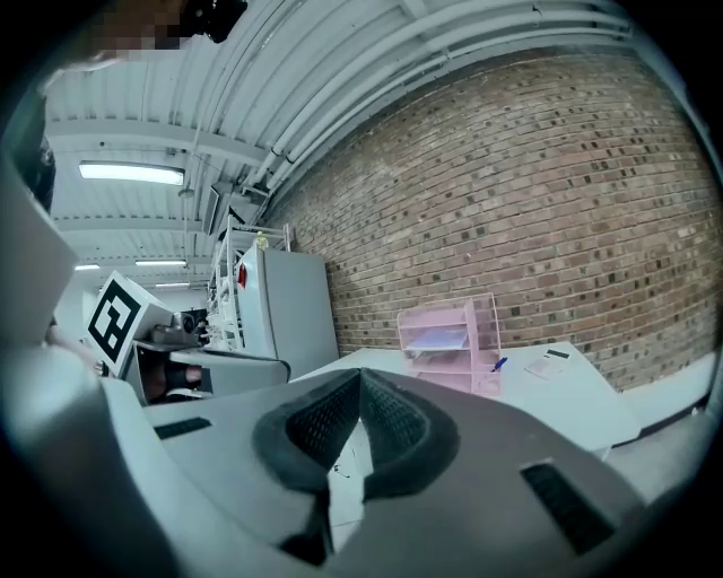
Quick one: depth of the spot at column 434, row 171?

81.7 cm

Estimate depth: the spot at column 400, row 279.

99.8 cm

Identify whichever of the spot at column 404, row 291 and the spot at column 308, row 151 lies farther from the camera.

the spot at column 308, row 151

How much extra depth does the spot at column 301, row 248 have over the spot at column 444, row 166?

85.7 cm

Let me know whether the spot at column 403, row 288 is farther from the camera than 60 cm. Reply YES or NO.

YES

